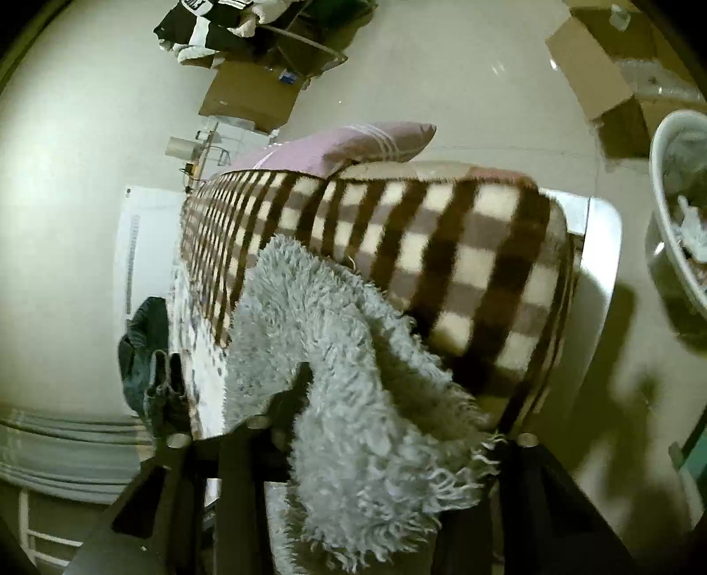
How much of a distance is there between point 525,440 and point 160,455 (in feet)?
0.386

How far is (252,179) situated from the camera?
0.241 meters

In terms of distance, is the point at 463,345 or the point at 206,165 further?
the point at 206,165

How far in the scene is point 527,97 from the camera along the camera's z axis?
17.41 inches

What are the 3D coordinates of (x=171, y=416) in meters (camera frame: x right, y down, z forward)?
(-0.380, 0.242, 0.437)

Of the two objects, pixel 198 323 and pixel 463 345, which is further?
pixel 198 323

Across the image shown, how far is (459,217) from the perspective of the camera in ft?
0.333

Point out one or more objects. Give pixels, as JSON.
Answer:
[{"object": "lilac pillow", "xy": [345, 146]}, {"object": "white basin", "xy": [676, 212]}]

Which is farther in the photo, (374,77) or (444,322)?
(374,77)

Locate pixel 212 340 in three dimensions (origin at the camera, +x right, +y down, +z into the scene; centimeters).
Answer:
(-16.2, 4.6, 28.1)

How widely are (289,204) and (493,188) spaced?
0.454 ft

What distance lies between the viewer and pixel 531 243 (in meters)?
0.081

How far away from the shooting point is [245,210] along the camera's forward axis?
0.766 feet

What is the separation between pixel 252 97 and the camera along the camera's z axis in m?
1.317

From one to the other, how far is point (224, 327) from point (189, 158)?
194.6cm

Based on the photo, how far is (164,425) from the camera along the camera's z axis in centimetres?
43.0

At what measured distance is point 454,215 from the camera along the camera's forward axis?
0.103 meters

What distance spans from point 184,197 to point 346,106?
4.234 feet
